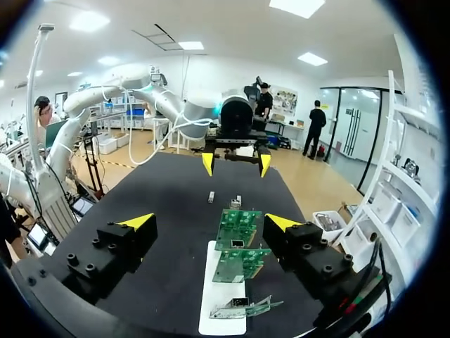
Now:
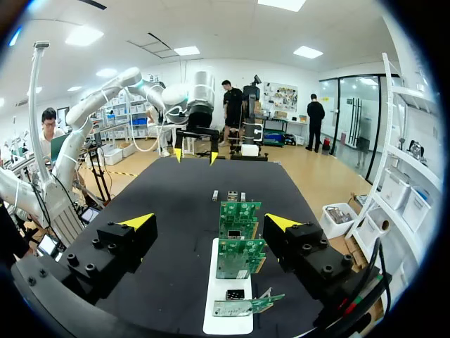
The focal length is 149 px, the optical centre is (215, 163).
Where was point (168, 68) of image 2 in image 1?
[170, 61]
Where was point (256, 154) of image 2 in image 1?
[250, 155]
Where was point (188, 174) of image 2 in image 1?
[184, 172]
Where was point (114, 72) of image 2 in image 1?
[116, 60]
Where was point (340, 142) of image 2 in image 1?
[335, 150]
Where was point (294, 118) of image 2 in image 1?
[291, 122]
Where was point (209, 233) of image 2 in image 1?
[206, 235]
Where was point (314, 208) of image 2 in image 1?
[305, 214]
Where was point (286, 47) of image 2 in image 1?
[291, 52]
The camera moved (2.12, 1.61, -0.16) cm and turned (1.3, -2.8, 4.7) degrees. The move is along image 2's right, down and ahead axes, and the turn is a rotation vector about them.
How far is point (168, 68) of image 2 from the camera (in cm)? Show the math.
In image 1: (170, 61)
Lens distortion: too large to triangulate
Estimated depth ~ 374.0 cm
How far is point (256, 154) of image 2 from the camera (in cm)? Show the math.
In image 1: (250, 155)
Lens distortion: small
With the camera's turn undone = (250, 155) rotated by (-1.3, 2.8, -4.7) degrees = (257, 155)
Shift in x = 257 - 256 = 1 px, too small to triangulate
Estimated depth ~ 257.4 cm
